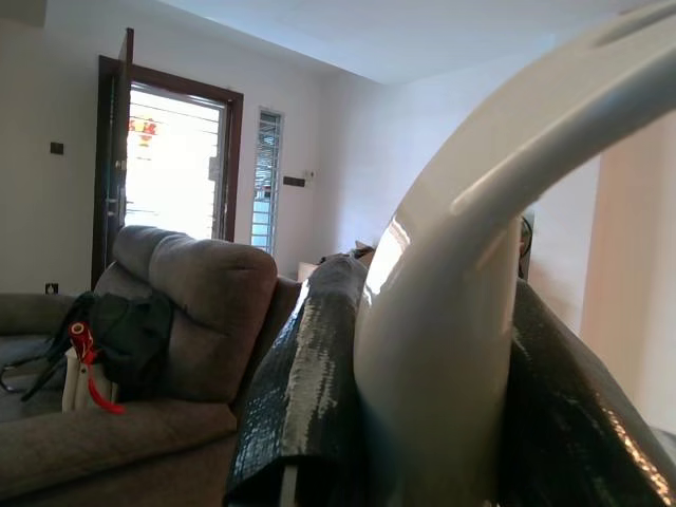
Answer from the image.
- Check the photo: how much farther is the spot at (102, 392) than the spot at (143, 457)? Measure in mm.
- I'd say 166 mm.
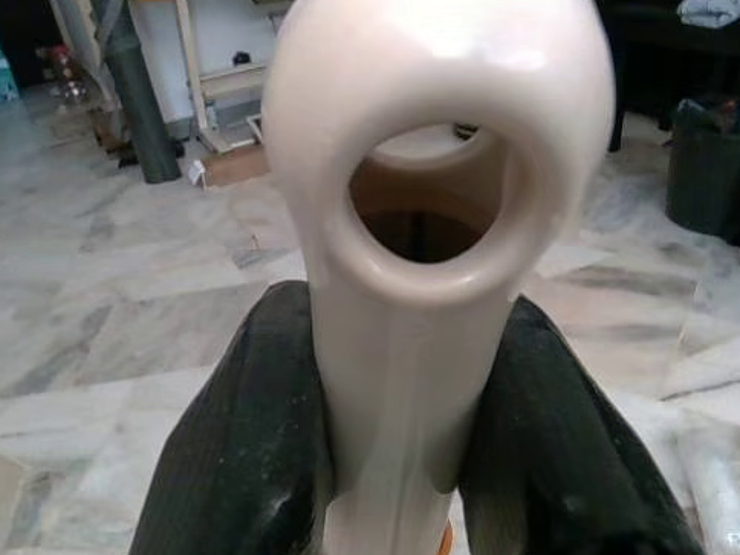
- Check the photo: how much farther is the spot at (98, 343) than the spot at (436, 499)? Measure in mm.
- I'd say 1250 mm.
